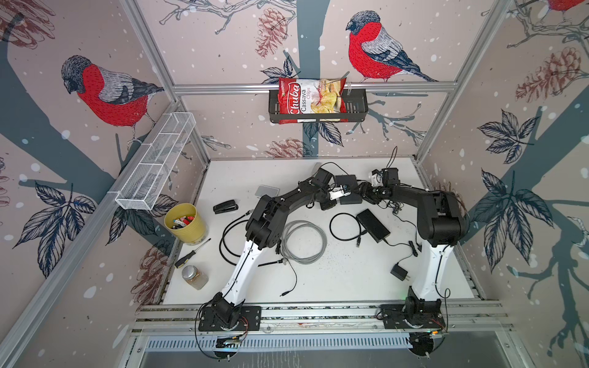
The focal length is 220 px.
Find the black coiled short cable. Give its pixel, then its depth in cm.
(358, 238), 92.9 cm
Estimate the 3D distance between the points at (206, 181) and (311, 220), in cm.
58.2
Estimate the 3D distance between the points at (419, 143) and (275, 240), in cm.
98.9
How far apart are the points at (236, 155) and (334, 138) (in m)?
0.55
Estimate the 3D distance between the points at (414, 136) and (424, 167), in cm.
20.5
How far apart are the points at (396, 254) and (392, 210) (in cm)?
19.8
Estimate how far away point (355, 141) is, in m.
1.21
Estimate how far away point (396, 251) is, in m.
0.91
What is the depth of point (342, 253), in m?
0.90
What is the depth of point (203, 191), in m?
1.10
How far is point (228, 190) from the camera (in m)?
1.10
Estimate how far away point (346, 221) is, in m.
0.99
